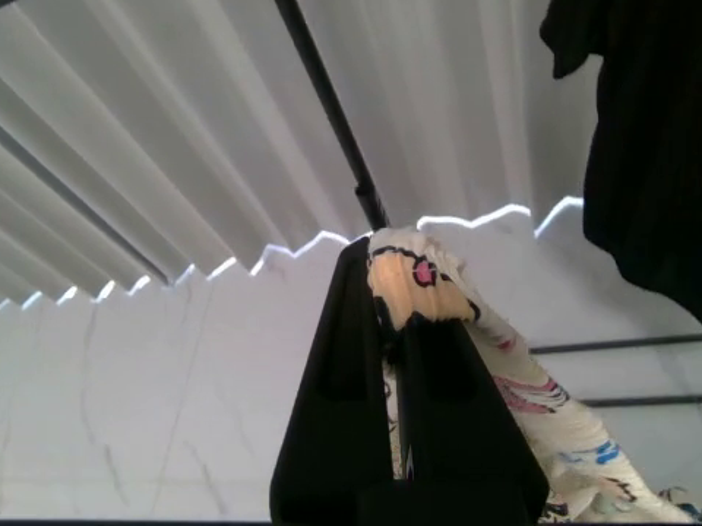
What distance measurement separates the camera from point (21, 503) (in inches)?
55.10

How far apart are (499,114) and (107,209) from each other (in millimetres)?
1218

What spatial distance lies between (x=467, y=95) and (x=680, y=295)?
0.719 metres

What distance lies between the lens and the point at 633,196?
76.5 cm

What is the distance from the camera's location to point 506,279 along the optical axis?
1352mm

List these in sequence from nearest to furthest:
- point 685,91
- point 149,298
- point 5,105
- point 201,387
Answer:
point 685,91
point 5,105
point 201,387
point 149,298

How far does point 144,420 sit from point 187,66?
1044 millimetres

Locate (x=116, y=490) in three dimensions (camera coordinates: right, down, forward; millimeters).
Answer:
(-676, 656, 1338)

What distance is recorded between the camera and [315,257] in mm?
1603

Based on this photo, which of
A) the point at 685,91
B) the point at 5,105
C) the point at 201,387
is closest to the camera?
the point at 685,91

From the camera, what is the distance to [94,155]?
1.324 m

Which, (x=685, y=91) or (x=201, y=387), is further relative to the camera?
(x=201, y=387)

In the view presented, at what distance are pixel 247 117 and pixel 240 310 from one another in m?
0.621

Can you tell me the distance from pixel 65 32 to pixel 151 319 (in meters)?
0.951

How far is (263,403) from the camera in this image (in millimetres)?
1359

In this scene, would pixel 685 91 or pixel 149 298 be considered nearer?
pixel 685 91

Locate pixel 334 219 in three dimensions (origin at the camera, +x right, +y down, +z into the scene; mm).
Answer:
(-59, -148, 1638)

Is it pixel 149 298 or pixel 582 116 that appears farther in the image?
pixel 149 298

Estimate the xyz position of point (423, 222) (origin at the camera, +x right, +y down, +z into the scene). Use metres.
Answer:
(0.234, -0.130, 1.559)

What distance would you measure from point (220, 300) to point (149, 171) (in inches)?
18.93

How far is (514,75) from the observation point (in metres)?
1.212

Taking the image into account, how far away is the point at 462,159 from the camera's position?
4.720ft

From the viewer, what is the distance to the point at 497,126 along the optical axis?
4.381 feet
